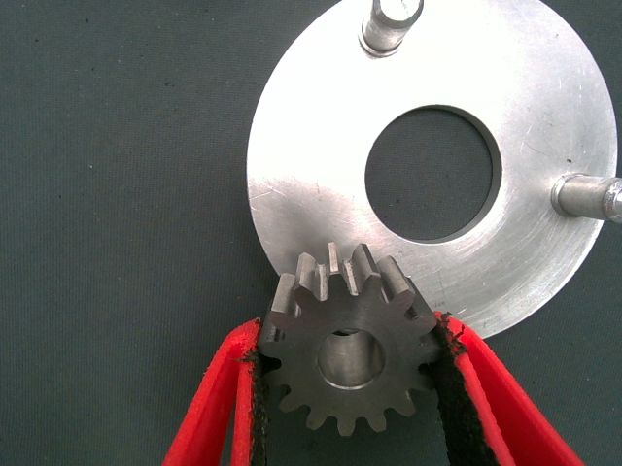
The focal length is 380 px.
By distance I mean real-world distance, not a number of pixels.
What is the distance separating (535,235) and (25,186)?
0.641ft

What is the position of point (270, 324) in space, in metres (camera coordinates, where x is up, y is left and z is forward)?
(-0.019, 0.010, 0.085)

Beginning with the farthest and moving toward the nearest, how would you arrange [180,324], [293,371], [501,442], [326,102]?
[180,324] → [326,102] → [293,371] → [501,442]

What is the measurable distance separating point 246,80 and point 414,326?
105 millimetres

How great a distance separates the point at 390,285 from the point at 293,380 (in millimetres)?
30

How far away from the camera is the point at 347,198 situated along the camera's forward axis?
13.7cm

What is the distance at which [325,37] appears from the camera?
0.125 m

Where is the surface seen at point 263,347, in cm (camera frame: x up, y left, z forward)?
(-2.3, 1.1, 8.2)

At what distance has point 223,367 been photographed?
2.96 inches

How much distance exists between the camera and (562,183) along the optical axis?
5.31 inches

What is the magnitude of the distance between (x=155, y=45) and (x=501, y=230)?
144mm

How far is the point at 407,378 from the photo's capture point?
0.275 ft

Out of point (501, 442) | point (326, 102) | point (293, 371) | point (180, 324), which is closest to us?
point (501, 442)

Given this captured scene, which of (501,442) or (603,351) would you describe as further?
(603,351)

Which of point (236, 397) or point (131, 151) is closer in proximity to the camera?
point (236, 397)

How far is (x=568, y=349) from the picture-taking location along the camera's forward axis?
15.6cm

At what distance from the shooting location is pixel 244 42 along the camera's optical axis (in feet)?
0.436

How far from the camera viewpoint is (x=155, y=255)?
149 mm

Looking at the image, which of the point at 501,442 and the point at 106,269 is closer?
the point at 501,442

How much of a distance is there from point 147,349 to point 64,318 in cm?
3.6

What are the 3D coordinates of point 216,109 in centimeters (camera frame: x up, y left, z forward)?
(4.8, 3.6, 13.7)

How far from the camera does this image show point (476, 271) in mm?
143

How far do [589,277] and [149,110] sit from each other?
184 millimetres
